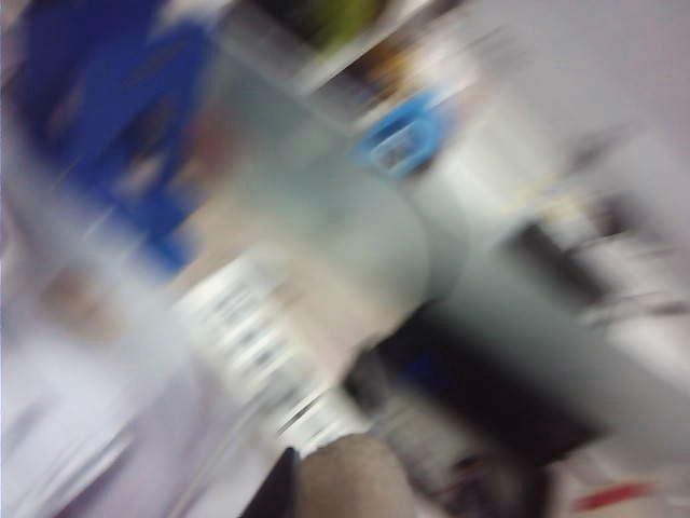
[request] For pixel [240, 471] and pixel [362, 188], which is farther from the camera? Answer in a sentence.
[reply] Pixel [362, 188] sits farther back.
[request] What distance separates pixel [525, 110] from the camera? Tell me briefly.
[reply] 555 millimetres.
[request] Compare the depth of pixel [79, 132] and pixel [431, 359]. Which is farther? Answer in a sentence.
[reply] Pixel [431, 359] lies farther out.
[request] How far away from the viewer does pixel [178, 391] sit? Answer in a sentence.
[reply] It's roughly 398 millimetres from the lens.
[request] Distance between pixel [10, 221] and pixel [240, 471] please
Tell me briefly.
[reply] Looks like 260 millimetres.
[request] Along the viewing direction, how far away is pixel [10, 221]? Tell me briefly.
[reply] Approximately 372 millimetres.
